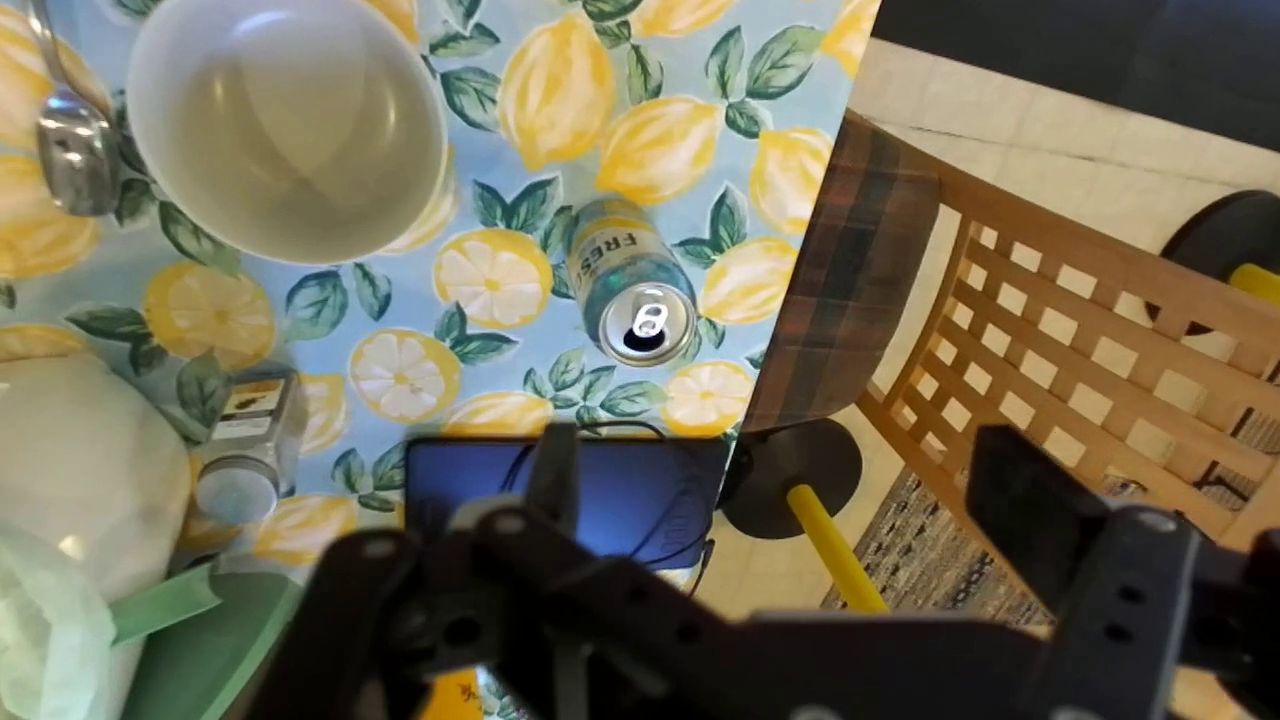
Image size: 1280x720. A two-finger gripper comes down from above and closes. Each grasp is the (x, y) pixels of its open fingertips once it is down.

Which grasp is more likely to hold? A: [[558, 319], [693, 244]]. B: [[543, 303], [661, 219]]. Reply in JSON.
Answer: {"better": "A", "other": "slips"}

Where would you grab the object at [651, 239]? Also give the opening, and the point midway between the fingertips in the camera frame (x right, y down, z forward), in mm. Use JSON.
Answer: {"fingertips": [[567, 329], [700, 265]], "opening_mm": 84, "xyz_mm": [-5, -37, 419]}

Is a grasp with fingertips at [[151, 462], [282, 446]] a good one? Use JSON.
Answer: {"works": false, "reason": "blocked"}

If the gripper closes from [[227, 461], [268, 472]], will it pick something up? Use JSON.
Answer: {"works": false, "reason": "too_narrow"}

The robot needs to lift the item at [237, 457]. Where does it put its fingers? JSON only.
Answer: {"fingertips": [[190, 470], [307, 456]]}

